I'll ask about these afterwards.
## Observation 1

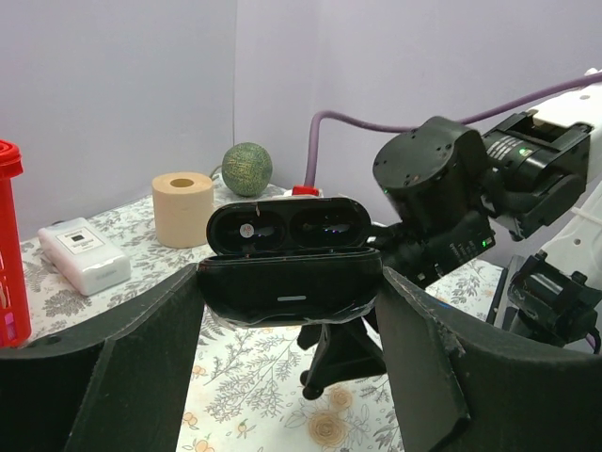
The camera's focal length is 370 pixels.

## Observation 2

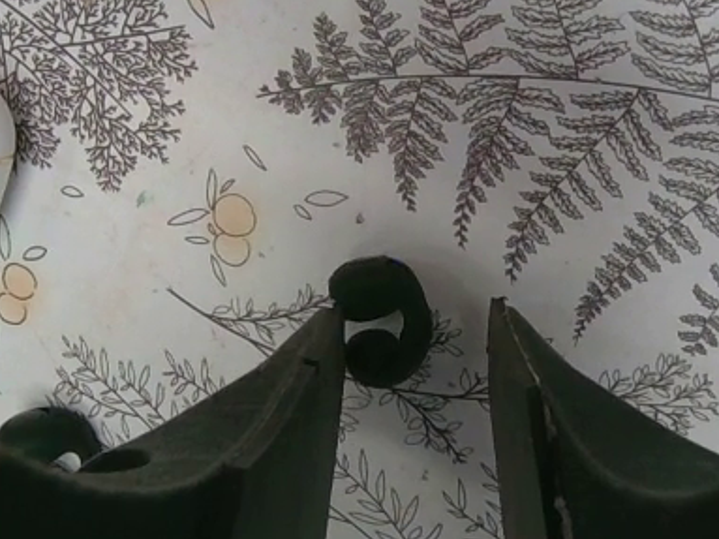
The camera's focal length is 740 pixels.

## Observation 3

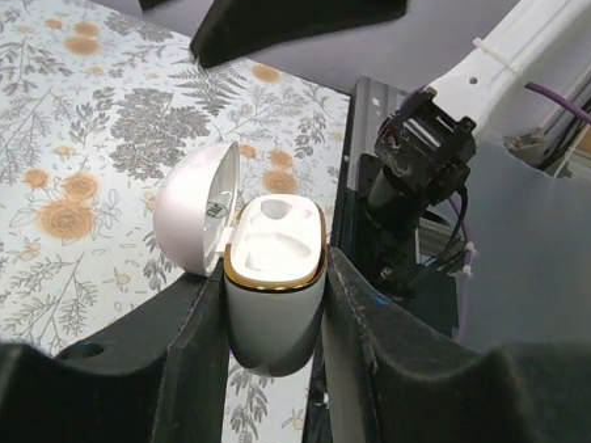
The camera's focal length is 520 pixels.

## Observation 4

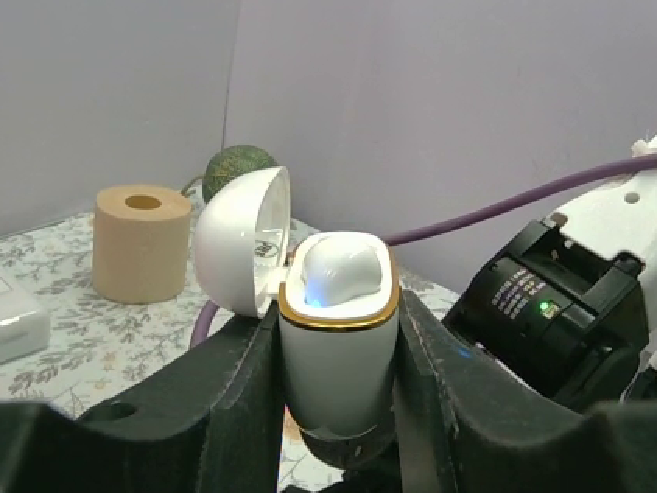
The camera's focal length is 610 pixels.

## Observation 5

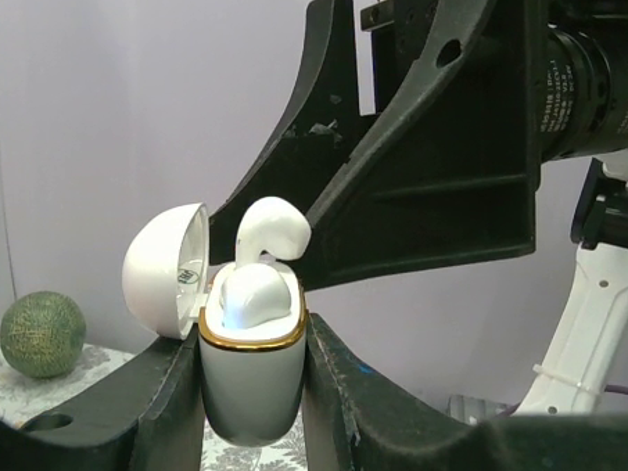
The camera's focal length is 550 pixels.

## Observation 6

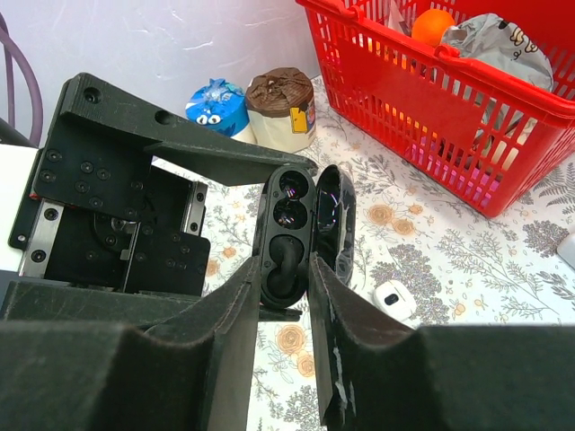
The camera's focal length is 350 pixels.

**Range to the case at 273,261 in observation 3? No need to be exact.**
11 cm.

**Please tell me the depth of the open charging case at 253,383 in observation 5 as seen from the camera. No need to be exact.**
Its depth is about 11 cm.

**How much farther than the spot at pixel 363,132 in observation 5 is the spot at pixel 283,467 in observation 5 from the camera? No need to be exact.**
Approximately 40 cm.

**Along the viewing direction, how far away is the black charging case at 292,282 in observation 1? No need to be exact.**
Close to 13 cm.

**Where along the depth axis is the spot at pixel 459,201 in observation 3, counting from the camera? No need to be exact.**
Close to 65 cm.

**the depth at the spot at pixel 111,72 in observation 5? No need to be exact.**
Its depth is about 76 cm.

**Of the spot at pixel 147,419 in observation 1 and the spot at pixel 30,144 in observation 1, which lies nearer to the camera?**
The spot at pixel 147,419 in observation 1, I think.

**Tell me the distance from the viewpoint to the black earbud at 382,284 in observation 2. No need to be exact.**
Estimated at 16 cm.

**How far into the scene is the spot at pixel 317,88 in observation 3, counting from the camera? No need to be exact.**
That's 72 cm.

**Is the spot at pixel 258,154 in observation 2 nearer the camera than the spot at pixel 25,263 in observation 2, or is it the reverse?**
the spot at pixel 258,154 in observation 2

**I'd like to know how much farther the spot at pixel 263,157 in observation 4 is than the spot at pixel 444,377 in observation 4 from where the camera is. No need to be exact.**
That's about 80 cm.

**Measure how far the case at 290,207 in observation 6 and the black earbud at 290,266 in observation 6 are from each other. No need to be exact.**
Roughly 3 cm in a straight line.

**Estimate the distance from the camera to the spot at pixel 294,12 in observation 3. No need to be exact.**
Around 18 cm.

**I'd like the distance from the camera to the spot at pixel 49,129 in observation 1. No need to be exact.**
64 cm from the camera.

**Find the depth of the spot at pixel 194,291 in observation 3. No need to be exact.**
The spot at pixel 194,291 in observation 3 sits about 10 cm away.

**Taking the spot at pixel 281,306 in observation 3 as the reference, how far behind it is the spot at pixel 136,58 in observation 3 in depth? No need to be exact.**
Close to 52 cm.

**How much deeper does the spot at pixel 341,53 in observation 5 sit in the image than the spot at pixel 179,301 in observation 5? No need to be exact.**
The gap is 11 cm.

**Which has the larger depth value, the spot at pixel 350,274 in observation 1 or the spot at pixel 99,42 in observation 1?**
The spot at pixel 99,42 in observation 1 sits farther back.

